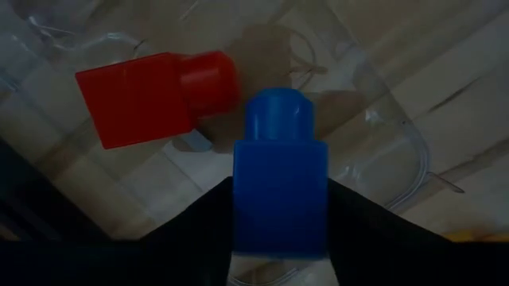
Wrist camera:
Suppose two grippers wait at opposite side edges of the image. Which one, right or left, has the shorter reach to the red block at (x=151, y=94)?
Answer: left
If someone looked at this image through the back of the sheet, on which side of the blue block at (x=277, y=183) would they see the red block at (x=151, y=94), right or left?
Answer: right
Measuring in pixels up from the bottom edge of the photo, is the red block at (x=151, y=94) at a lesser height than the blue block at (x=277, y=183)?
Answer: no
